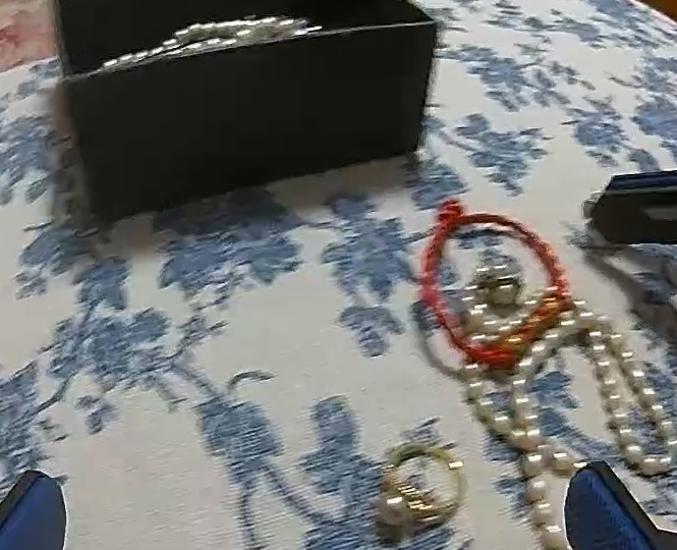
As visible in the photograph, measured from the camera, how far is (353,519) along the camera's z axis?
13.9 cm

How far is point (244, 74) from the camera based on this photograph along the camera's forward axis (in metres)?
0.187

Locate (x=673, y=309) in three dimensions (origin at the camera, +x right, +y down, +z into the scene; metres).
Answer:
(0.116, 0.011, 0.194)

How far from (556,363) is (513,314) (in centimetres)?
2.1

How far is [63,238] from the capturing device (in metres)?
0.199

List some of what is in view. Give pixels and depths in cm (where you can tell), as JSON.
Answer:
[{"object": "red cord bracelet", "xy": [487, 281]}, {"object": "blue-flowered bedspread", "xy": [153, 377], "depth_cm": 16.2}, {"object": "black box", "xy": [248, 103], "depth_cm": 19.5}, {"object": "pearl necklace", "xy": [525, 419]}, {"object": "gold ring", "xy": [420, 484]}]

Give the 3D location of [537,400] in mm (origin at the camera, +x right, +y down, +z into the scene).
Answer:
(55, 35, 166)

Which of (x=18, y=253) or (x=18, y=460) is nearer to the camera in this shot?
(x=18, y=460)

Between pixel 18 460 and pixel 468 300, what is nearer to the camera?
pixel 18 460

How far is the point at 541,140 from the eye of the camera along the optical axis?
26.0 cm

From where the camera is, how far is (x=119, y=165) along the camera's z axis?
0.626ft

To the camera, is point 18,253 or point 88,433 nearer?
point 88,433

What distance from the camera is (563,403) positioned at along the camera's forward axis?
0.166m

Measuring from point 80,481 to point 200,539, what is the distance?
3.4cm

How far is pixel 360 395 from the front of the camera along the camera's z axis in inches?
6.45

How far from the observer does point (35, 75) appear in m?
0.279

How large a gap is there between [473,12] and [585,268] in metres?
0.226

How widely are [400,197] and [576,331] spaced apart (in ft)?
0.261
